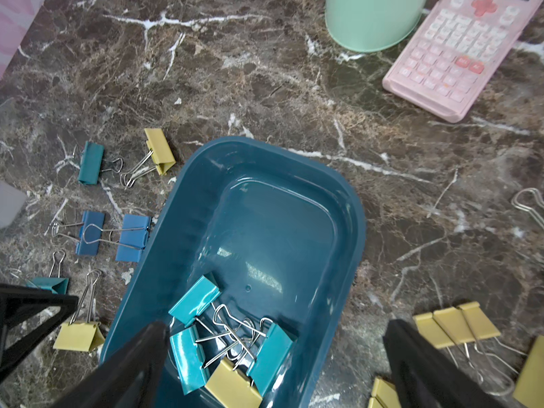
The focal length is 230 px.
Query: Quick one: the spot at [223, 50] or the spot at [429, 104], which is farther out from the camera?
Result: The spot at [223, 50].
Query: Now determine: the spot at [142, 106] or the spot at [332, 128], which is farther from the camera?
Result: The spot at [142, 106].
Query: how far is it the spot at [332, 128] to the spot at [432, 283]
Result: 6.7 inches.
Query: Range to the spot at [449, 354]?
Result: 7.6 inches.
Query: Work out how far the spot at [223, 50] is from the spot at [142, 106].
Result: 5.2 inches.
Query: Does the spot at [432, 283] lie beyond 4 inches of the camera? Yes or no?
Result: Yes.
